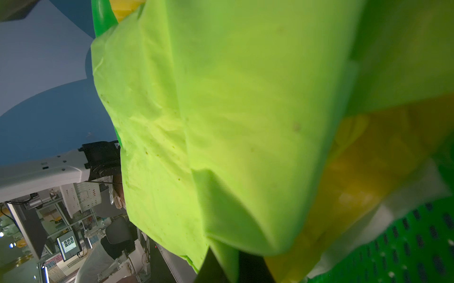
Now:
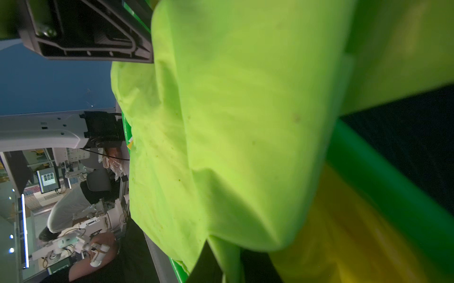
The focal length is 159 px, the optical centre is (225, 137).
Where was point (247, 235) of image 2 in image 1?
moved
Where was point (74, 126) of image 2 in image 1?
[74, 160]
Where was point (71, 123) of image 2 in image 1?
[70, 158]
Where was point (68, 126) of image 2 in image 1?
[68, 161]
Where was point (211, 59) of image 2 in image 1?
moved
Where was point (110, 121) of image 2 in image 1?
[110, 149]
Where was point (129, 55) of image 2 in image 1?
moved
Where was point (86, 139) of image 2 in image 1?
[88, 170]
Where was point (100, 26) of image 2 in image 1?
moved
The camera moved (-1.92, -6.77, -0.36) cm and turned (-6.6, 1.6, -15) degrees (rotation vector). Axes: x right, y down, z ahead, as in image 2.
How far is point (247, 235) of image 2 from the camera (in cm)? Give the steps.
In image 1: it moved, so can't triangulate
Depth by eye ≈ 7.5 cm
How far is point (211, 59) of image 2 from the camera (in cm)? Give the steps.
In image 1: it moved, so can't triangulate
Depth by eye ≈ 6.1 cm
